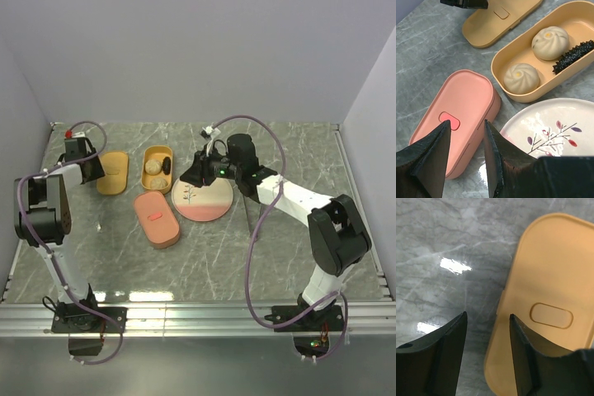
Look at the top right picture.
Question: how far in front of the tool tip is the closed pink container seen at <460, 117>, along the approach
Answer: 95 mm more.

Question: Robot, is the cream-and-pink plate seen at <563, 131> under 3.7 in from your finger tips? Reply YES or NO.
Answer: NO

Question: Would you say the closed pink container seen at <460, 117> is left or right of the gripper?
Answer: Left, no doubt.

